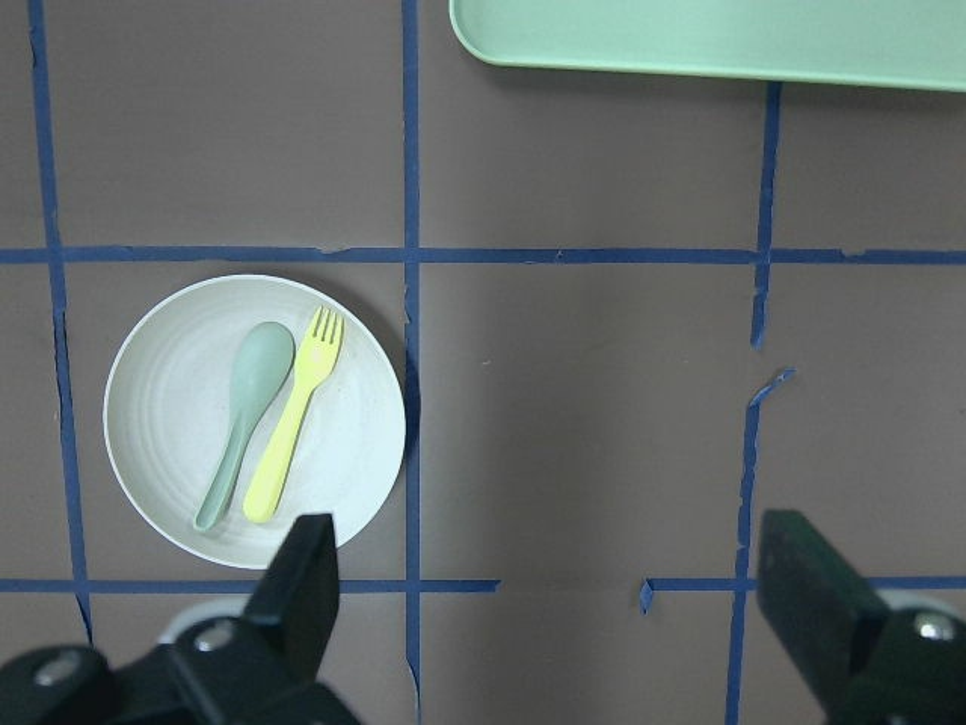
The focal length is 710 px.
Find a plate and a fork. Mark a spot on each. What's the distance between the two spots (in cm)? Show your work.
Plate: pixel (159, 452), depth ≈ 49.0 cm
Fork: pixel (293, 440), depth ≈ 48.1 cm
Difference across the image ≈ 9.7 cm
Depth difference = 49.0 − 48.1 = 0.9 cm
Distance = √(difference across the image² + depth difference²) = √(9.7² + 0.9²) = 9.7 cm
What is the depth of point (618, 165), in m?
0.465
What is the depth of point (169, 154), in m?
0.460
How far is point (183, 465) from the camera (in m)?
0.492
